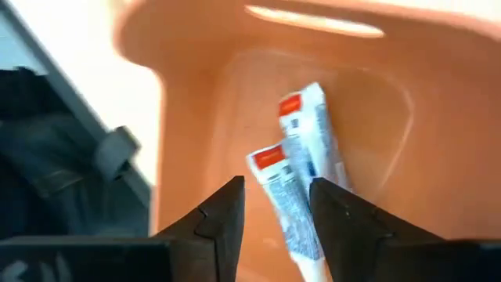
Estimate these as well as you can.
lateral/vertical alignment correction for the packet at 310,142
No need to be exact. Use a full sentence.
The planar move that aligns the end effector with the packet at 310,142 is 2 centimeters to the right and 1 centimeter up.
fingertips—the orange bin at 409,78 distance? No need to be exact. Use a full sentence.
The distance from the fingertips to the orange bin is 9 centimeters.
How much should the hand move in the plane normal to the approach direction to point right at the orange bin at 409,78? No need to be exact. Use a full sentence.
In the gripper's frame, pointing the fingers straight at the orange bin at 409,78 calls for a shift of 7 centimeters to the right and 4 centimeters up.
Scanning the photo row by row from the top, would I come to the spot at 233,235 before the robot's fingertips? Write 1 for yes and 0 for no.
0.
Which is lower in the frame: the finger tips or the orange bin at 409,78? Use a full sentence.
In the frame, the finger tips appear lower than the orange bin at 409,78.
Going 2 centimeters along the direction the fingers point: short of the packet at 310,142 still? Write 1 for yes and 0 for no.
1
